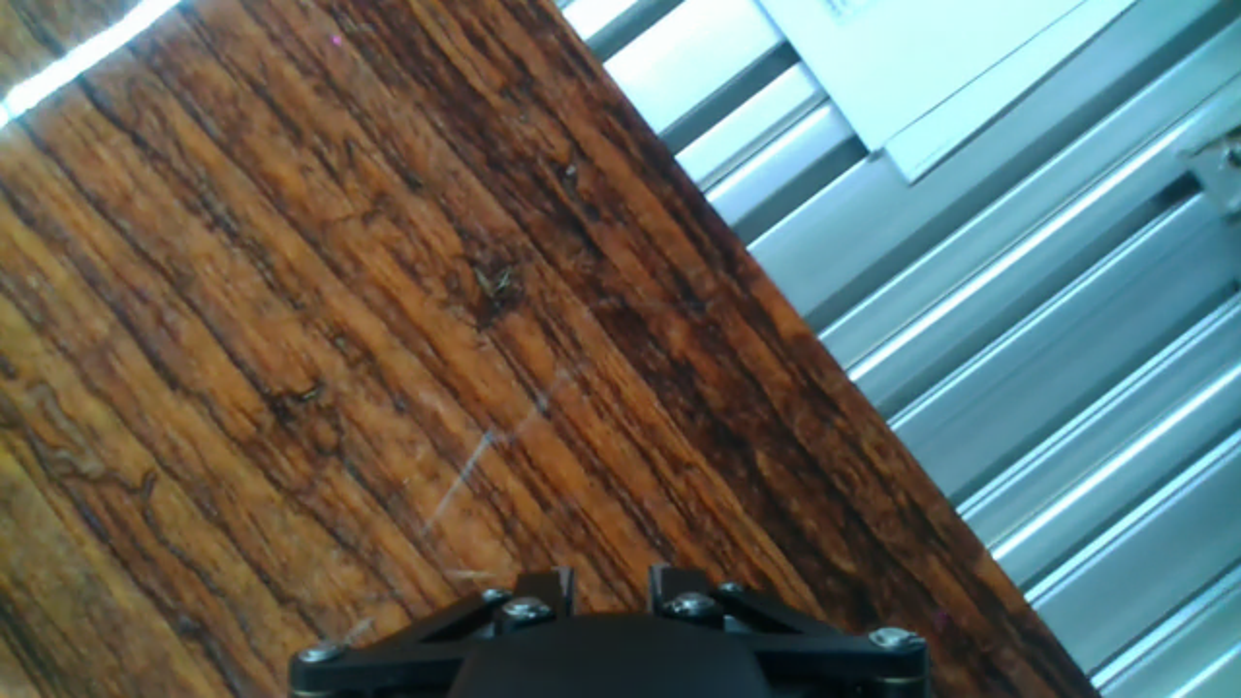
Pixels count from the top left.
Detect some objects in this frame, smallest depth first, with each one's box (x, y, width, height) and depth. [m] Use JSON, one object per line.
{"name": "white paper sheet", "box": [760, 0, 372, 178], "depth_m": 0.301}
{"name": "corrugated metal panel", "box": [566, 0, 675, 698], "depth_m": 0.305}

